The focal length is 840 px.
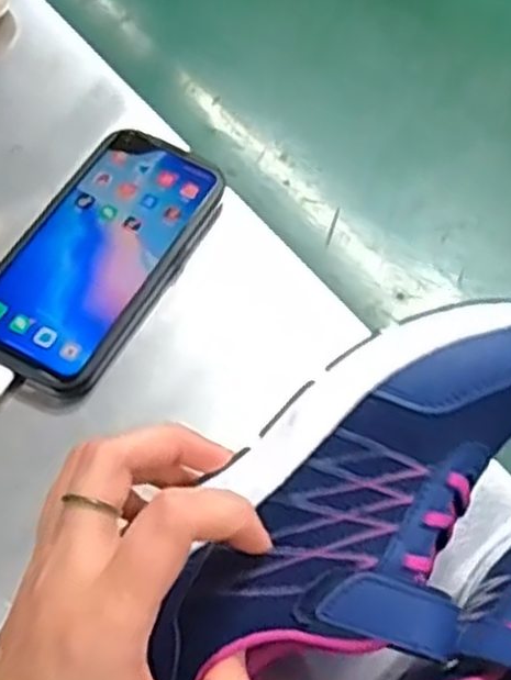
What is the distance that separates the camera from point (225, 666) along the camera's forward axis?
0.291 m

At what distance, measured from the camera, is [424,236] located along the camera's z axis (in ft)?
1.707

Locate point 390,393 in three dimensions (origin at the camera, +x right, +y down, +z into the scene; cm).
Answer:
(4.8, 1.9, 29.9)

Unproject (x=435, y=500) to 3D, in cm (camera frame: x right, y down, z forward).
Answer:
(6.4, 5.7, 30.2)

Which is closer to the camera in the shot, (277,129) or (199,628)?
(199,628)

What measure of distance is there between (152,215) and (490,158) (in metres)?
0.235

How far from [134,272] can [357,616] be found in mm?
233

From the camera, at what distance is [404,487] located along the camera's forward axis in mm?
301

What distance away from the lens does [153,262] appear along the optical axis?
1.508 ft

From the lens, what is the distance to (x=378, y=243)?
513 millimetres

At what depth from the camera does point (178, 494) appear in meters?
0.258

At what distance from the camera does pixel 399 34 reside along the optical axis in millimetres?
598

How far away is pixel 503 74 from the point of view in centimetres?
58.3

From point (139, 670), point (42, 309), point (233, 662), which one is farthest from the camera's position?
point (42, 309)

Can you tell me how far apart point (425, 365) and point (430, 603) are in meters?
0.085

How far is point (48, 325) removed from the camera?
1.446 ft

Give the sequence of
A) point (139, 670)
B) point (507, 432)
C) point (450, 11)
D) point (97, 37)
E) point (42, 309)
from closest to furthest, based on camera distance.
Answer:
point (139, 670), point (507, 432), point (42, 309), point (97, 37), point (450, 11)

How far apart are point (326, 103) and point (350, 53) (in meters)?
0.049

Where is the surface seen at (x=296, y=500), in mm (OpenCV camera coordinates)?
(14, 56, 299)

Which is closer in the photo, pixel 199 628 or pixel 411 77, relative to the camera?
pixel 199 628

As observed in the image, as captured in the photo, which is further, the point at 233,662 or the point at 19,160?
the point at 19,160

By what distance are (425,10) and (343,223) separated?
207mm
